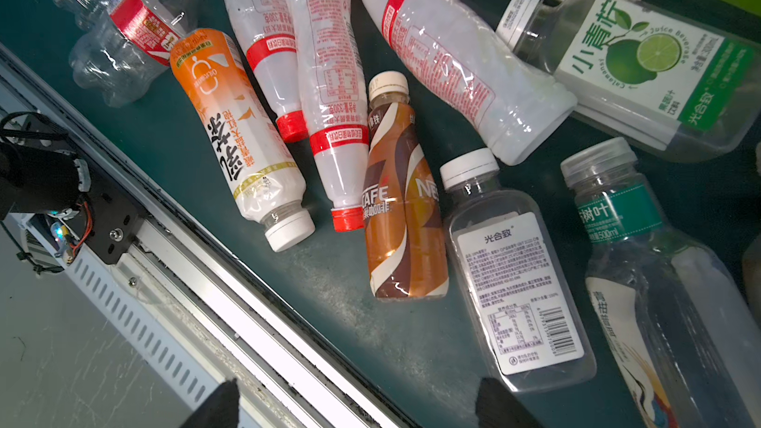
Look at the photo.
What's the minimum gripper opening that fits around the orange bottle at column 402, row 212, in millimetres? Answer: 51 mm
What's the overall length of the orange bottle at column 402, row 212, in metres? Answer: 0.164 m
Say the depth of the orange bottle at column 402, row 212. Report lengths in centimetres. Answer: 21.8 cm
